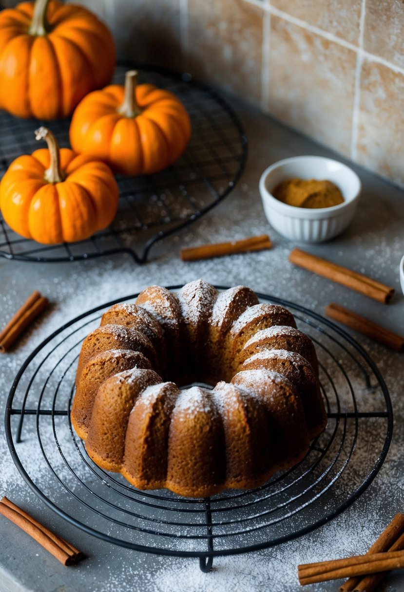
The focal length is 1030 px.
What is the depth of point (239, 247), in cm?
97.9
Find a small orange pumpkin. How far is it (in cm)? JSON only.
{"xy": [131, 127], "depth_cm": 98.7}
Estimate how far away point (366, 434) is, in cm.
82.3
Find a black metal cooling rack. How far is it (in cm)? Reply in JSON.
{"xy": [216, 514], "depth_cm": 77.8}
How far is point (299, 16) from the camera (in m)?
1.035
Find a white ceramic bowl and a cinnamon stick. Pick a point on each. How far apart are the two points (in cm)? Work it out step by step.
White ceramic bowl: at (309, 216), depth: about 94.7 cm
Cinnamon stick: at (342, 276), depth: about 94.0 cm
Difference in the image plane: about 6.2 cm
Depth difference = 94.7 - 94.0 = 0.7 cm
Distance = sqrt(difference in the image plane^2 + depth difference^2) = sqrt(6.2^2 + 0.7^2) = 6.2 cm
